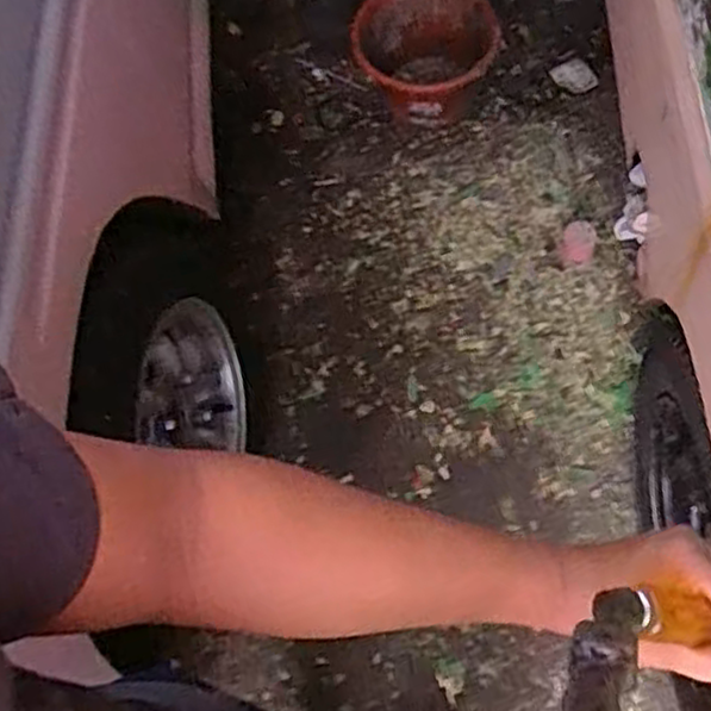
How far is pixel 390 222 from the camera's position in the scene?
5.039 feet

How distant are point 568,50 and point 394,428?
33.30 inches

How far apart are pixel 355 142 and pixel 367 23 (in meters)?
0.227

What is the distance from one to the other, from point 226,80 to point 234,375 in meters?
0.724

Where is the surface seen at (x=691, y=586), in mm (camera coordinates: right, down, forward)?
(177, 121, 430)

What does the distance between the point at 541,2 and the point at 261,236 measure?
2.478 ft

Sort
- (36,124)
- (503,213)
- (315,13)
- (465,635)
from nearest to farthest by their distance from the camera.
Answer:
(36,124) → (465,635) → (503,213) → (315,13)

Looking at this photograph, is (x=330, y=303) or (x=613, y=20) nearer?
(x=613, y=20)

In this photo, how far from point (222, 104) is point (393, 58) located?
0.371m

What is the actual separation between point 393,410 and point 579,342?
0.339m

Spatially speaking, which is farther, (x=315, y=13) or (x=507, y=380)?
(x=315, y=13)

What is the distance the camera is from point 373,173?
61.39 inches

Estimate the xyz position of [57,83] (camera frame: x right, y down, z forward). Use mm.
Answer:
(-313, -291, 900)

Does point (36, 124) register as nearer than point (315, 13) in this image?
Yes

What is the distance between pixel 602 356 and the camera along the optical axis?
4.508 ft

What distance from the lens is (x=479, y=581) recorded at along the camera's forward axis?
45.5 cm

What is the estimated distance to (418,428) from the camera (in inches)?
55.41

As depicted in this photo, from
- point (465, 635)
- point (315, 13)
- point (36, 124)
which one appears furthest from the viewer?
point (315, 13)

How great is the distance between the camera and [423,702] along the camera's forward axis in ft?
4.170

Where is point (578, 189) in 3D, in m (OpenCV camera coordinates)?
(0.414, -0.307, 1.469)

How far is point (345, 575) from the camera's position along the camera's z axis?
432 millimetres

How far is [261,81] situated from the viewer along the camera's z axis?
65.96 inches

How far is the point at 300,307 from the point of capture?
1.514m
